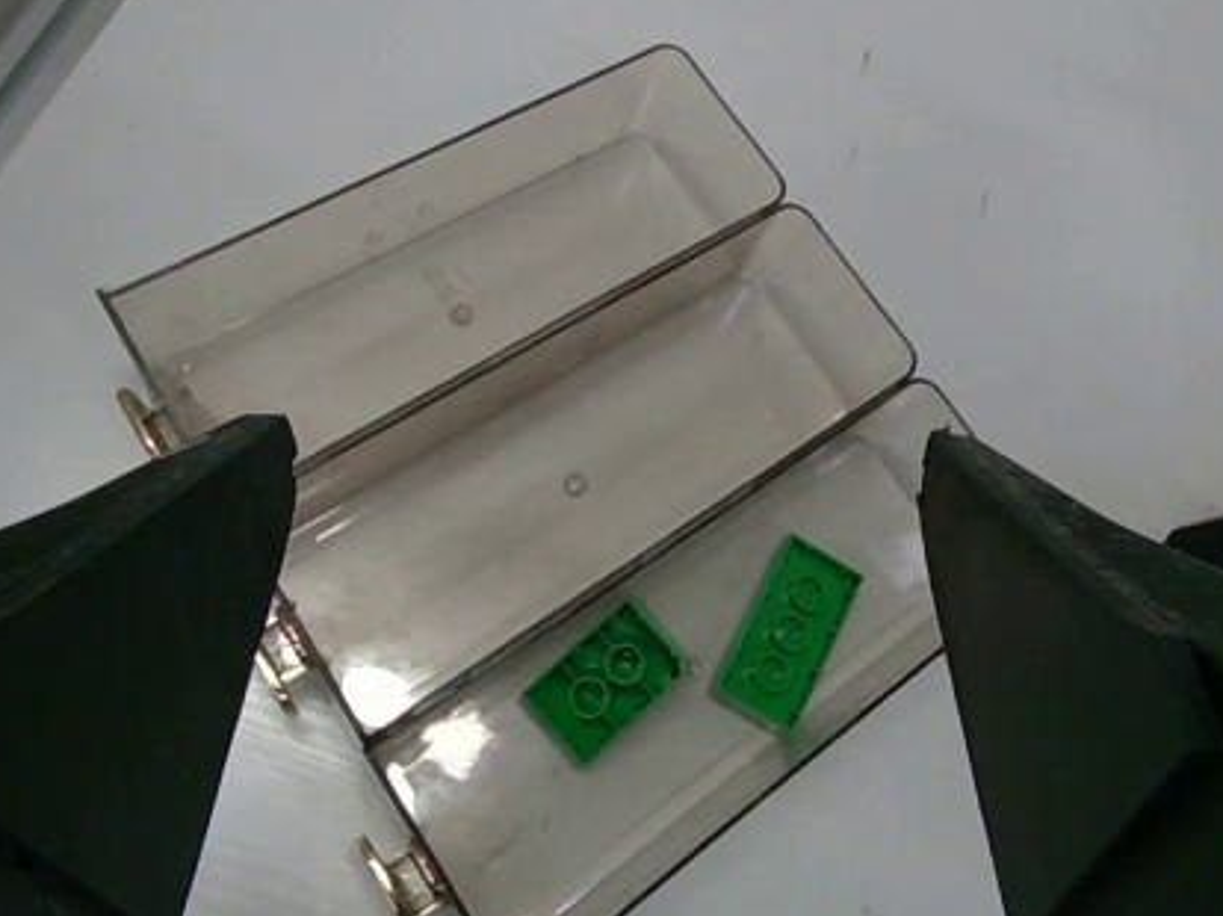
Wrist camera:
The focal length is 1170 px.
Query: Going sideways from the right border of the picture to the green brick near [807, 595], would the path cross the green lego near [604, 684]'s horizontal position?
Result: no
Query: Claim one: the green lego near [604, 684] sits left of the green brick near [807, 595]. Claim two: the green lego near [604, 684] sits right of the green brick near [807, 595]. Which claim is true, the second claim or the first claim?
Result: the first claim
